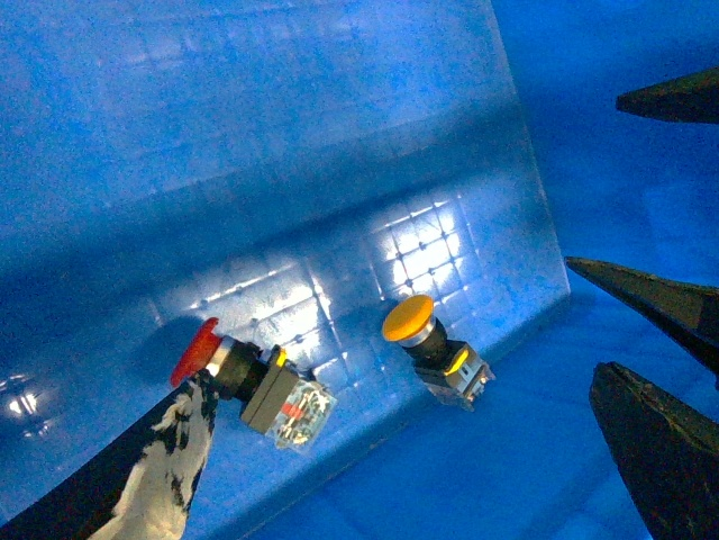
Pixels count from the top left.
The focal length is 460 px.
Prompt: Give me the longest visible dimension of the yellow button located at x=408, y=320. (in inches)
Response: Around 1.5 inches long.

Prompt: I'd like the distance from the camera to the red domed button cap. (in inches)
Response: Maybe 8.4 inches.

Prompt: need distance the yellow button located at x=408, y=320 to the red domed button cap located at x=196, y=359
(in inches)
Response: approx 4.9 inches

Prompt: Can you tell how far the yellow button located at x=408, y=320 is from the camera (inches)?
Response: Somewhere near 10.9 inches.

